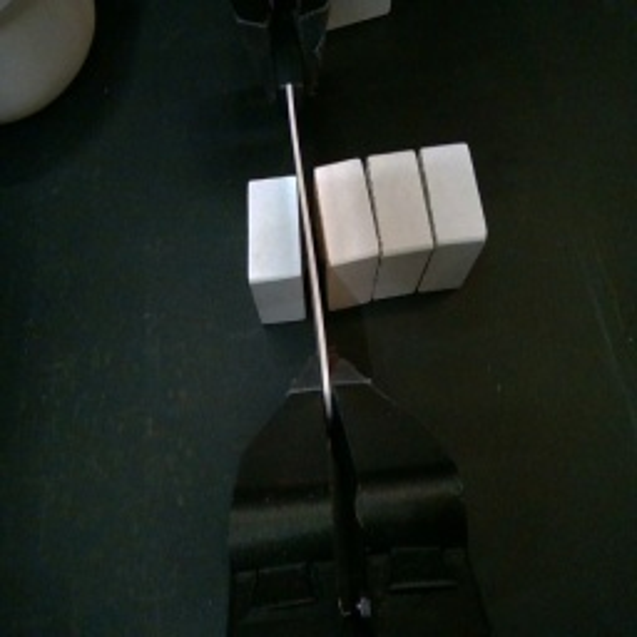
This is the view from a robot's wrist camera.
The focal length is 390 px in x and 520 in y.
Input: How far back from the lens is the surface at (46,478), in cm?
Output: approx. 17 cm
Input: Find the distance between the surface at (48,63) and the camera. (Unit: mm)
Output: approx. 207 mm
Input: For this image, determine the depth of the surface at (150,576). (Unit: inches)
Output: approx. 6 in
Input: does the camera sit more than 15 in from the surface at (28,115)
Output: no
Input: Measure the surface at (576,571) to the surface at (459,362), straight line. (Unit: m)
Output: approx. 0.08 m
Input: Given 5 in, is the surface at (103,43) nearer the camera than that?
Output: no
